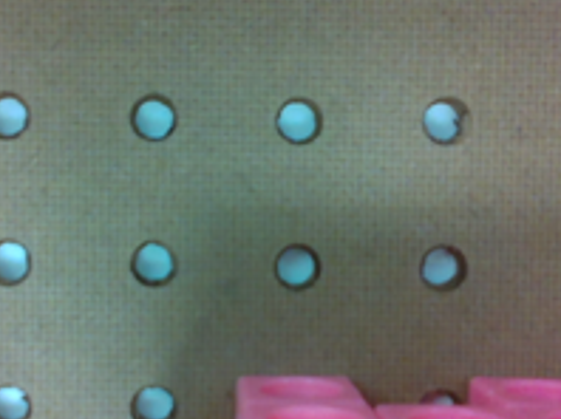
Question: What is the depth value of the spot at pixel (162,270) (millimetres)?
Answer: The camera is 147mm from the spot at pixel (162,270).

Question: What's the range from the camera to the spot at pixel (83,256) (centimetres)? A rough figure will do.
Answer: That's 14cm.

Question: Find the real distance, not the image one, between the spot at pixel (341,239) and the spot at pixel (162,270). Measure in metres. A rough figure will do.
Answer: 0.03m or so.

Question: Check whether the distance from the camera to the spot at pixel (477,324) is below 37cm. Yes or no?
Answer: yes

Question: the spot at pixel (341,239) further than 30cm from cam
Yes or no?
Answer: no

